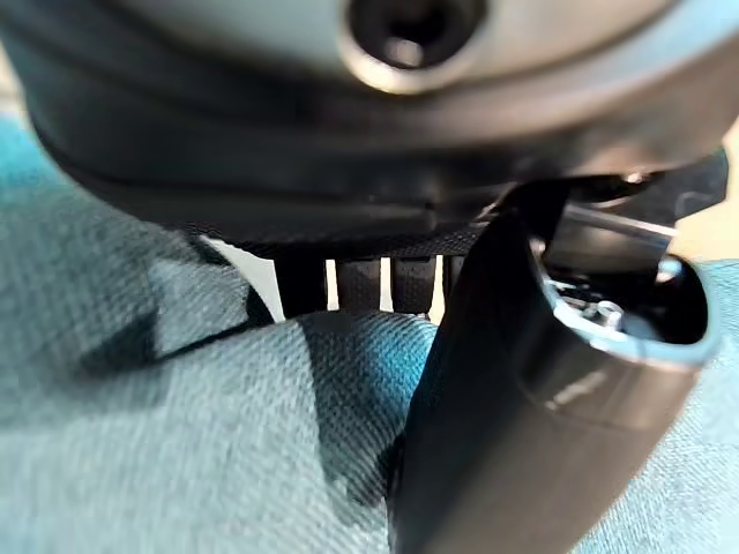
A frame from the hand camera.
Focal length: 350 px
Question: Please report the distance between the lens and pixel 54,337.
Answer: 7.4 centimeters

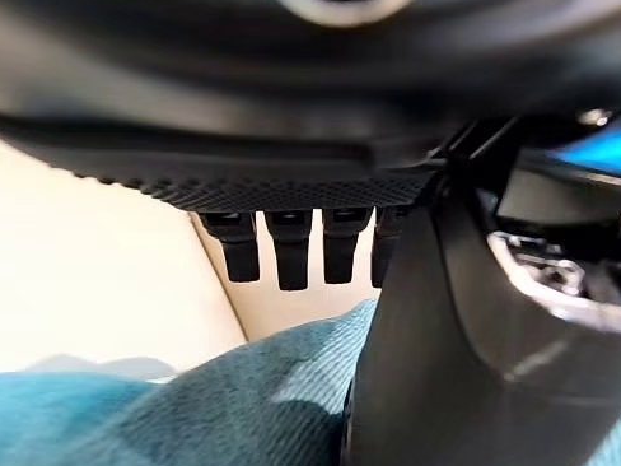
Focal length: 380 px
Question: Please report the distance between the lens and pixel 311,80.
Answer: 5.5 centimeters

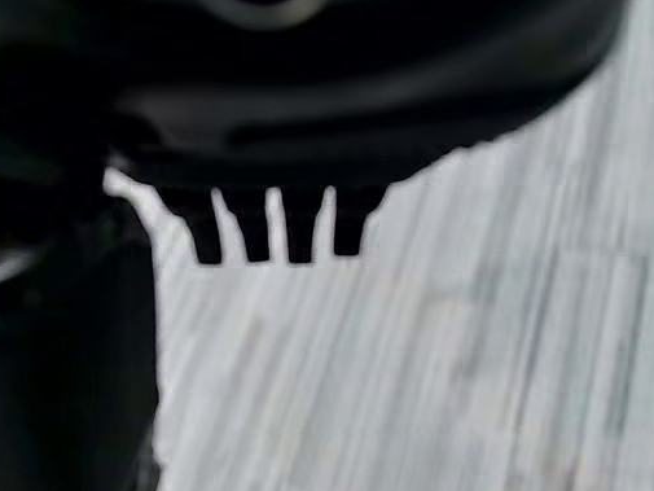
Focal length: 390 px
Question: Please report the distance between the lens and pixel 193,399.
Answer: 89.9 centimeters

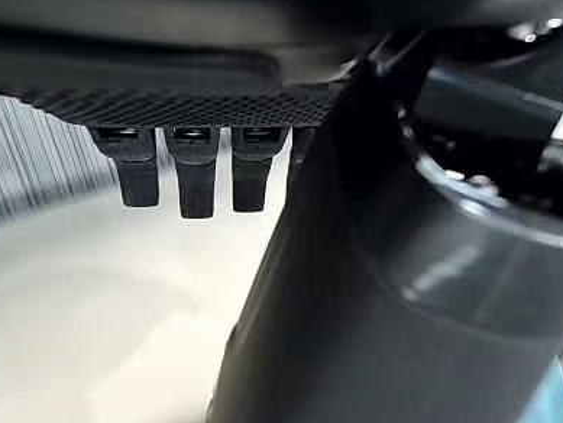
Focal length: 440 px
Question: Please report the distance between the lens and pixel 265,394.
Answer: 8.0 centimeters

